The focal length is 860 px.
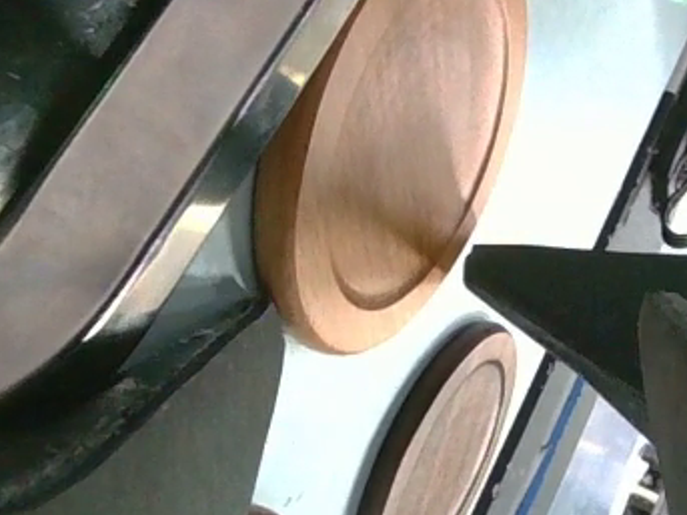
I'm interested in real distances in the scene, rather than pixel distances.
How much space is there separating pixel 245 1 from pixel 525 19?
0.320 feet

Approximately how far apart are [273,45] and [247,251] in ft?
0.137

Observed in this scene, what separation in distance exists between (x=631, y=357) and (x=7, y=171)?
132 millimetres

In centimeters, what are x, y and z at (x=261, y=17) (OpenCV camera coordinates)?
(-1.0, -3.2, 11.4)

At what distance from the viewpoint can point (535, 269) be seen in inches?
8.18

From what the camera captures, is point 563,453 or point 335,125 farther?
point 563,453

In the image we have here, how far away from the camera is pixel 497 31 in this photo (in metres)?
0.182

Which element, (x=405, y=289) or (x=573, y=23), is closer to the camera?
(x=405, y=289)

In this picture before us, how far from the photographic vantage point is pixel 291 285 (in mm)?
151

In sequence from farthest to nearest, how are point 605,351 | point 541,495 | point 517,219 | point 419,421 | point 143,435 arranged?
point 541,495 → point 517,219 → point 419,421 → point 605,351 → point 143,435

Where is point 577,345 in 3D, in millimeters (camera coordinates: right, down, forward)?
(52, 19, 186)

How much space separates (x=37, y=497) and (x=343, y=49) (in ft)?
0.275

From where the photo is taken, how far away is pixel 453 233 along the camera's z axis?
0.202 meters

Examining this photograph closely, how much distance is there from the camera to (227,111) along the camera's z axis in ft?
0.370

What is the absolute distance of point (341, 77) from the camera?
0.138m

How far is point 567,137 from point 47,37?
8.16 inches

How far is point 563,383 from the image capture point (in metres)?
0.393

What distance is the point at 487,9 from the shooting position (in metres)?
0.174

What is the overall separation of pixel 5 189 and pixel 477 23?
0.344 feet

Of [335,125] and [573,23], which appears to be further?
[573,23]

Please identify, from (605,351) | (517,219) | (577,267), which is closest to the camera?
(605,351)

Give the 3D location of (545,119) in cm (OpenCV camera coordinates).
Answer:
(6.1, -4.1, 25.0)

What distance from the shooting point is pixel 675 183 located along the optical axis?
0.414 metres
